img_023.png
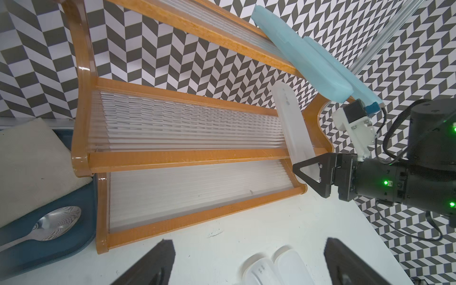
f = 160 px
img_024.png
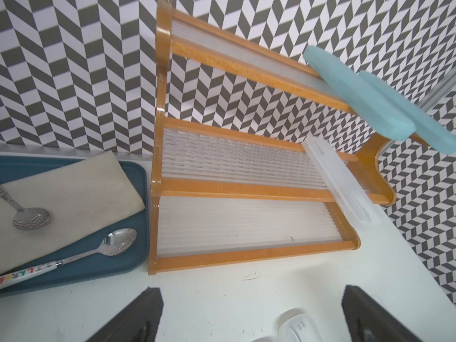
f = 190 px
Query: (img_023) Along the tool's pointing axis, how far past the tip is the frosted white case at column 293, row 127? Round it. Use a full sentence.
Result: The approach depth from the fingertips to the frosted white case at column 293, row 127 is about 26 centimetres.
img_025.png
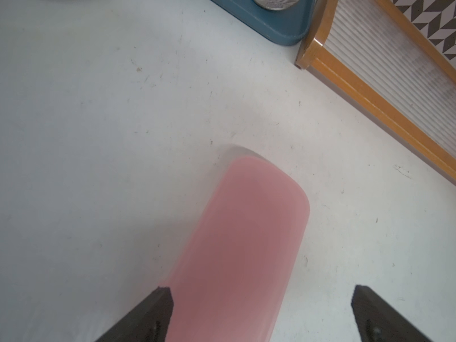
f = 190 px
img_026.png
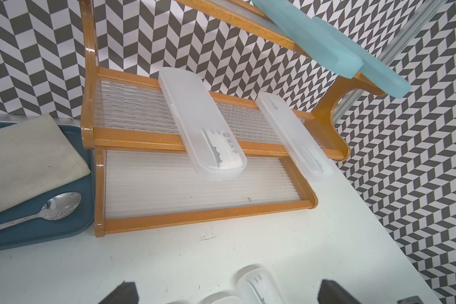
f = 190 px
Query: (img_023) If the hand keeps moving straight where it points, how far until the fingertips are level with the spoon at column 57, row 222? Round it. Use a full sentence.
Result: The approach-axis offset between the TCP and the spoon at column 57, row 222 is 10 centimetres.
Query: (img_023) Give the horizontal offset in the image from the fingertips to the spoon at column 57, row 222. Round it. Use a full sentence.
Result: In the left-right direction, the spoon at column 57, row 222 is displaced from the claw by 26 centimetres left.
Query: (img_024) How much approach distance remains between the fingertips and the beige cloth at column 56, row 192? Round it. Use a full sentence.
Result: The forward distance from the fingertips along the gripper's pointing direction to the beige cloth at column 56, row 192 is 21 centimetres.
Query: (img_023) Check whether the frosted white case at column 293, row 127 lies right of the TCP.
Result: yes
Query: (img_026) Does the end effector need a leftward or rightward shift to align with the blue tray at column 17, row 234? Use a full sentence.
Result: To line up with the blue tray at column 17, row 234, the gripper must shift left.
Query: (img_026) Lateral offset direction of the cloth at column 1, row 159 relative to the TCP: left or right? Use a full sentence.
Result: Relative to my fingers, the cloth at column 1, row 159 is on my left.
